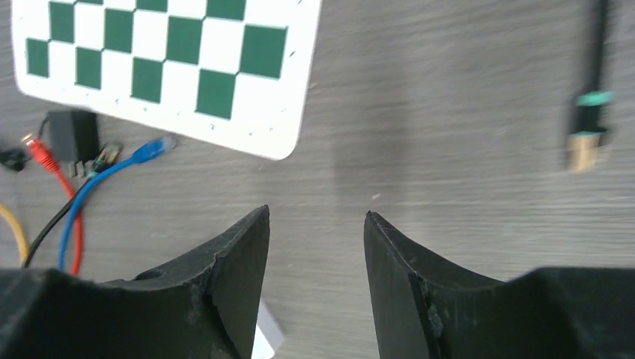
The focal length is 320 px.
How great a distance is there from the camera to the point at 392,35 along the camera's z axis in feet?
0.674

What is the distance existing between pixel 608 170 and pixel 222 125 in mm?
256

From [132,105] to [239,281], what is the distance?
0.262 metres

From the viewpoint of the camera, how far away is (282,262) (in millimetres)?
264

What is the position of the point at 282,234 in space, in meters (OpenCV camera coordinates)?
(-0.029, 0.043, 0.259)

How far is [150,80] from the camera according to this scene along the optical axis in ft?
0.918

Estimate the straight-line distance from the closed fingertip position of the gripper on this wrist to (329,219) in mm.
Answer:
94

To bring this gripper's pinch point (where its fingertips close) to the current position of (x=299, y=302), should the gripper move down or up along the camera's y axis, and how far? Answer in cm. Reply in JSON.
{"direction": "down", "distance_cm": 8.3}

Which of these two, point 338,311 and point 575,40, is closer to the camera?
point 575,40

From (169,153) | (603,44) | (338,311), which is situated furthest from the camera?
(169,153)

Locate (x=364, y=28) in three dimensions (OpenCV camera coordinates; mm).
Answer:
(29, -100, 211)

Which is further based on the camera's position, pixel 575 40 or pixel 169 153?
pixel 169 153

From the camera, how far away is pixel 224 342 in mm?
82

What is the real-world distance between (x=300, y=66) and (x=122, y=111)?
183mm

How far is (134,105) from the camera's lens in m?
0.291

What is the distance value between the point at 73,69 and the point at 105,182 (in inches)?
4.46

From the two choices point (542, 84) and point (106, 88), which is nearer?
point (542, 84)

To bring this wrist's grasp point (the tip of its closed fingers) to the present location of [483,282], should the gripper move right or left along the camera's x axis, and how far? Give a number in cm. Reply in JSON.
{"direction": "right", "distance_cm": 3.9}

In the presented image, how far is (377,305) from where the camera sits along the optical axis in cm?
11.1

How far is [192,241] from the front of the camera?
0.295 metres

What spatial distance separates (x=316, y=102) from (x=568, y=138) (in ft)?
0.509

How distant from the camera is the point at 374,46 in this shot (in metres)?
0.211

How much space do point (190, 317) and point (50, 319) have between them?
3.0 centimetres

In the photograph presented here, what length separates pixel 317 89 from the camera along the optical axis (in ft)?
0.751

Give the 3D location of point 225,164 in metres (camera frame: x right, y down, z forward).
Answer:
(-0.078, -0.013, 0.268)

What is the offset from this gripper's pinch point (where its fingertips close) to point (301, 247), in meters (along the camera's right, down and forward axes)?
(-0.011, 0.036, 0.105)

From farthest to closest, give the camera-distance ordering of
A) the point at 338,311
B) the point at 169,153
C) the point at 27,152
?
the point at 27,152 > the point at 169,153 > the point at 338,311
